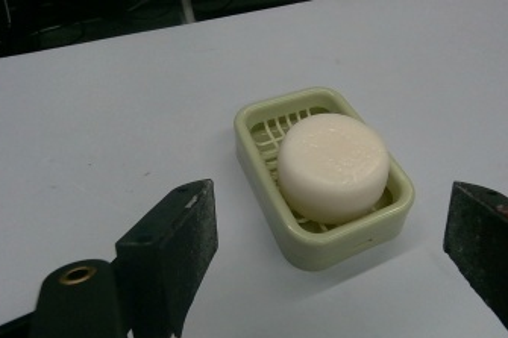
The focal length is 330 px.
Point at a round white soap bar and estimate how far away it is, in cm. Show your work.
Position in the image: (332, 153)
Opposite edges: (278, 169), (387, 169)
Size in pixels = 387 − 278 = 109 px
Actual size ≈ 6.2 cm
Distance = focal length × actual size / size in pixels = 330 × 6.2 / 109 = 18.8 cm
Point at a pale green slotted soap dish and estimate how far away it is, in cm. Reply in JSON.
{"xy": [317, 244], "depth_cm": 17.7}
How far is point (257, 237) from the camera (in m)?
0.21
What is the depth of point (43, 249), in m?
0.20
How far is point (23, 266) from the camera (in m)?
0.19
